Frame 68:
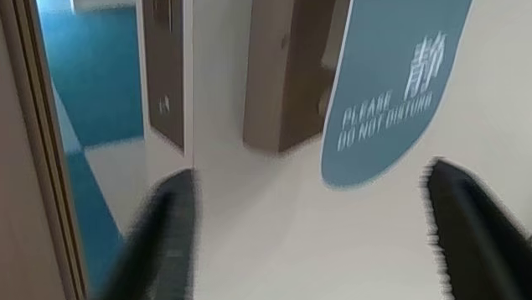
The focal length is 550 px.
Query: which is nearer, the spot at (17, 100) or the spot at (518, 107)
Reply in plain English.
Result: The spot at (17, 100) is the nearer one.
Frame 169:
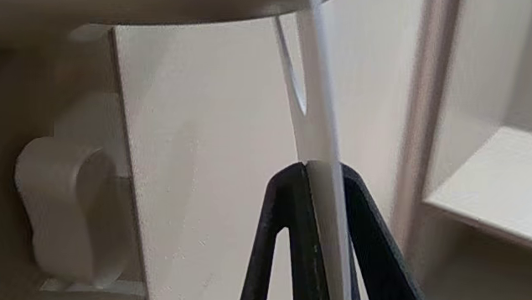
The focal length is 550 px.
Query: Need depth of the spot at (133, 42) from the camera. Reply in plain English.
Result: The spot at (133, 42) sits about 8.9 in away.
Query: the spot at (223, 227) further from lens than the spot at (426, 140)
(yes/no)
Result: no
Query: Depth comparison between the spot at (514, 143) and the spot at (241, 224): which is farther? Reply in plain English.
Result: Looks like the spot at (514, 143).
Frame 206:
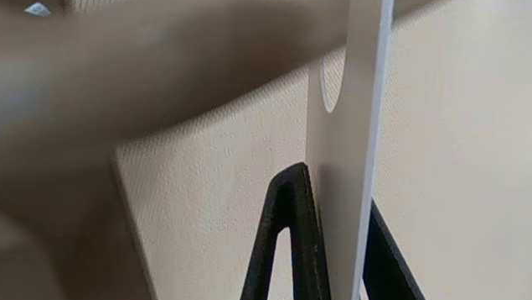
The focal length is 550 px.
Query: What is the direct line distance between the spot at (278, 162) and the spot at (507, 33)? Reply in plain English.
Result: They're about 9.0 in apart.
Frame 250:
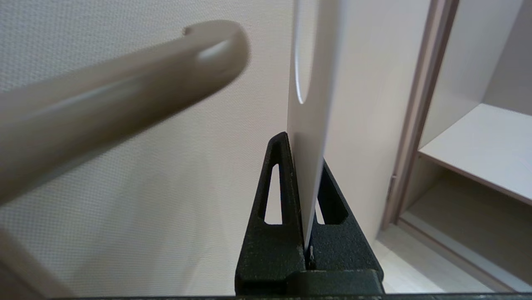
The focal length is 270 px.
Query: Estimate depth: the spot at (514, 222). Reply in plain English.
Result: That's 40.4 in.
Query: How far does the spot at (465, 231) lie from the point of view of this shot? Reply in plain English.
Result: Roughly 39.7 in from the viewpoint.
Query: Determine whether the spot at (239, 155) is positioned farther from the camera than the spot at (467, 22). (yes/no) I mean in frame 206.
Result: no
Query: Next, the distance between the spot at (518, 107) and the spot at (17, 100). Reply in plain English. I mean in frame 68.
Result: I get 21.8 in.
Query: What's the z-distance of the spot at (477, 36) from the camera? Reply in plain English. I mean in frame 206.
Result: 13.9 in, roughly.
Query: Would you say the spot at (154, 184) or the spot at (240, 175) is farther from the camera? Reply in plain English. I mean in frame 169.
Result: Probably the spot at (240, 175).
